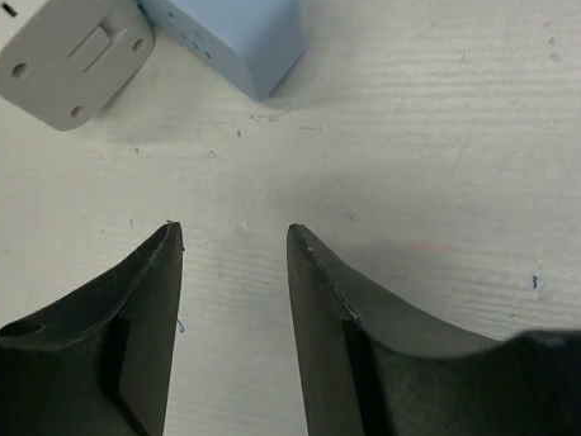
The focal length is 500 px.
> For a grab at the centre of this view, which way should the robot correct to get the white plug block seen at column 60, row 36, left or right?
Left
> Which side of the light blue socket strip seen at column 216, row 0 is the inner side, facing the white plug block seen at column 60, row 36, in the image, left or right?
Left
